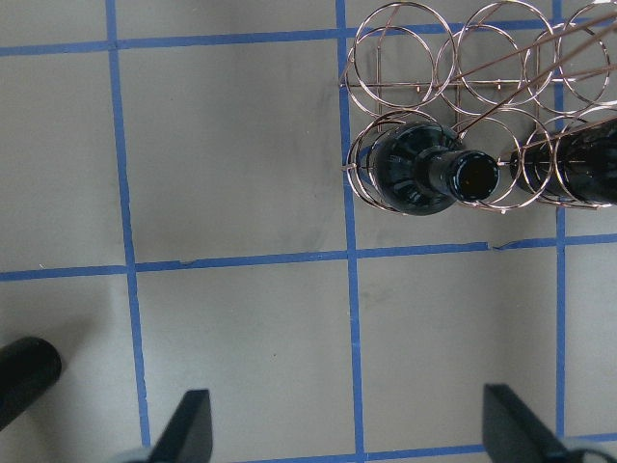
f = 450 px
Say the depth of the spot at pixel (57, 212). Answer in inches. Looks like 18.9 in.
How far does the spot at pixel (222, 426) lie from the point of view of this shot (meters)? Looks like 0.509 m.
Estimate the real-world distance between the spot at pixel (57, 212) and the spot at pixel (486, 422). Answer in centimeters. Just about 48.1 cm.
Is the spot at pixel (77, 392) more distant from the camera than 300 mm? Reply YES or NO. YES.
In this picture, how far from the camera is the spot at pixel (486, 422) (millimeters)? It's roughly 145 mm from the lens.
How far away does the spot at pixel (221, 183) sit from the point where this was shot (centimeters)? It's about 48.4 cm away.
